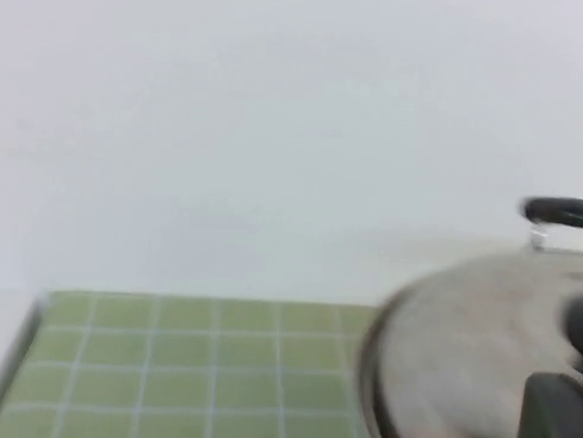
By how much does the camera's distance to point column 42, row 273 exceed its distance to point column 84, row 75? Reply in plain English.
Taking point column 84, row 75 as the reference, point column 42, row 273 is farther away by 9.4 cm.
Quick one: depth of point column 274, row 65? Reply in plain English.
Looking through the camera, point column 274, row 65 is about 50.7 cm away.
Depth of point column 504, row 91 from the viewer? Reply in plain English.
Relative to the camera, point column 504, row 91 sits at a depth of 51.4 cm.
How far from the camera would you say point column 86, row 88 is? Reply in plain English.
Along the camera's viewing axis, point column 86, row 88 is 51.5 cm out.
How far off is point column 466, row 362 from whoever took this picture? Reply in plain English.
Point column 466, row 362 appears at a camera distance of 34.8 cm.
Point column 105, row 271 — depth? Reply in plain English.
Point column 105, row 271 has a depth from the camera of 60.2 cm.
What is the distance between point column 86, row 88 and point column 84, row 75, measured point to point? Reply in plain English.
The segment joining point column 86, row 88 and point column 84, row 75 has a length of 1.0 cm.
